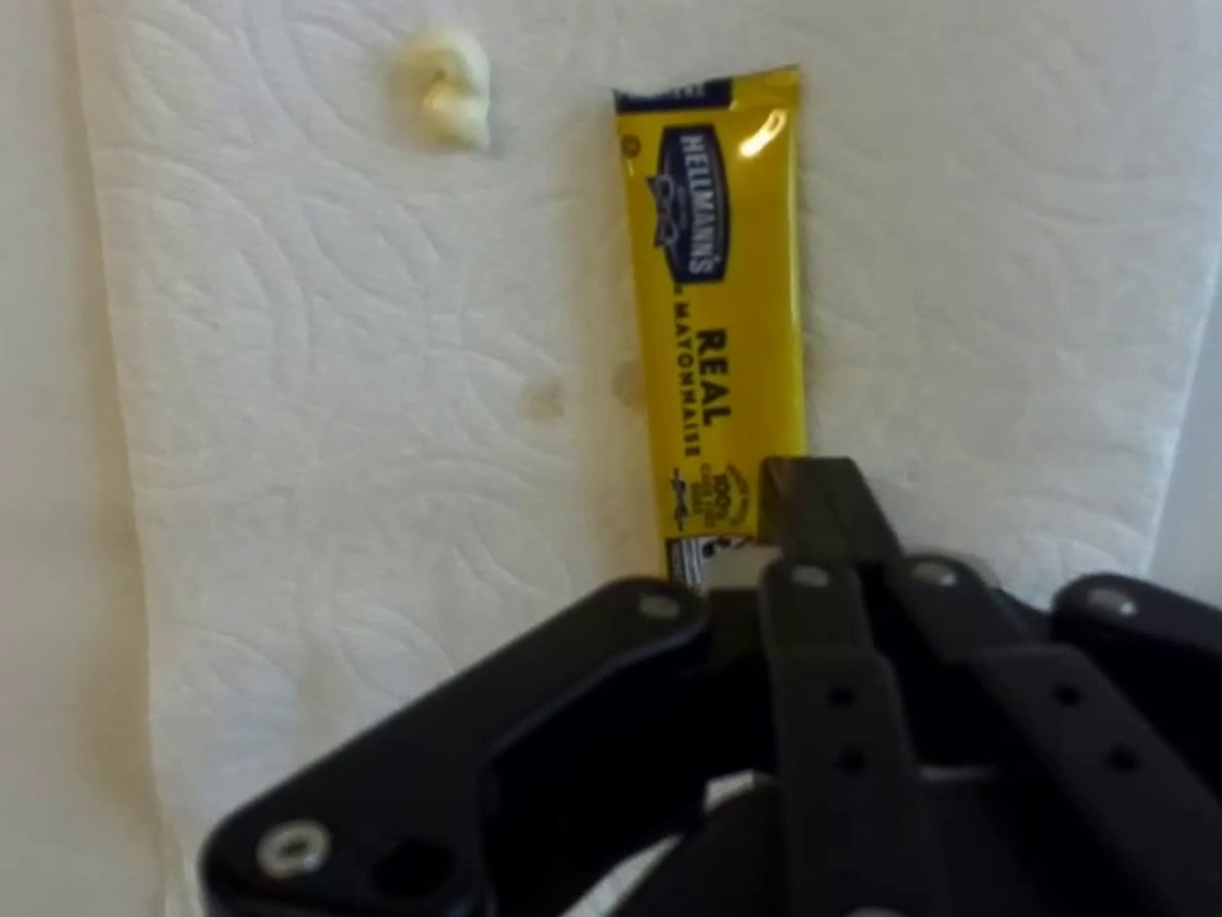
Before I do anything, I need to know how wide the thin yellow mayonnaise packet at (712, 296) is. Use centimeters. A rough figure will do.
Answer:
3cm
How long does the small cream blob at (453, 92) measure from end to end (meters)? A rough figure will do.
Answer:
0.02m
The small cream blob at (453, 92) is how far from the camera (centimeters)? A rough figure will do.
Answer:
17cm
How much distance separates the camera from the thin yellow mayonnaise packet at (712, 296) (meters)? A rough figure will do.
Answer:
0.18m
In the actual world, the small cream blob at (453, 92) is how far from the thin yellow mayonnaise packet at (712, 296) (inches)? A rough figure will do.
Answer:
2in
